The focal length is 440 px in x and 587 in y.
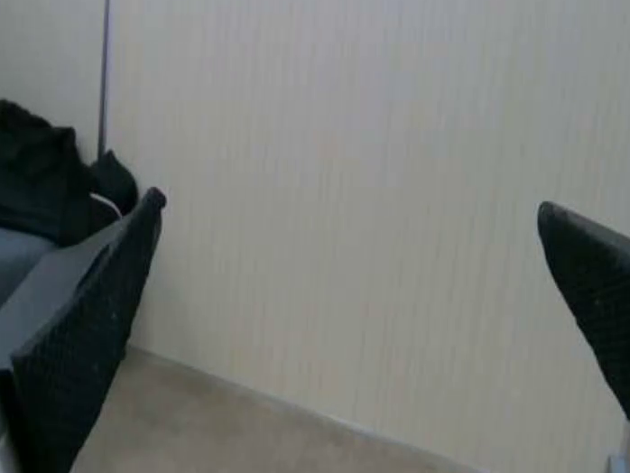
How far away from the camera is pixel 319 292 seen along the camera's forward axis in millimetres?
1060

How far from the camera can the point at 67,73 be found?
1.180 m

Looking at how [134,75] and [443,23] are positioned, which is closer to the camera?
[443,23]

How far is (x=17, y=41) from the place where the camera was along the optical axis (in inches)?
47.69

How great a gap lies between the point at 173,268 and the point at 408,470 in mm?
681

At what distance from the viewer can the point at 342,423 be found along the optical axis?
1.082 metres

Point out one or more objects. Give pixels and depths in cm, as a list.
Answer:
- wall [389,170]: 98.3 cm

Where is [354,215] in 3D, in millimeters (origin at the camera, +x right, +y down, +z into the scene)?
(91, -35, 1016)

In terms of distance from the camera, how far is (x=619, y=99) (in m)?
0.849

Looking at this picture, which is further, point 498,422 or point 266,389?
point 266,389

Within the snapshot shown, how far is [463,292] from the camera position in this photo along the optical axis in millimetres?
970

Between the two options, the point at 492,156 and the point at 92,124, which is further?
the point at 92,124

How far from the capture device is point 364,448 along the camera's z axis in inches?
40.05

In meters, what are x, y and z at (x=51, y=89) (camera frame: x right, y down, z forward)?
(-0.712, -0.298, 1.200)

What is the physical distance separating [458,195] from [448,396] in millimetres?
342

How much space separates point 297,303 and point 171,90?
0.505 meters

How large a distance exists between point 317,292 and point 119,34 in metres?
0.703

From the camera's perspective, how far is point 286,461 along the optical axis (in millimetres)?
942
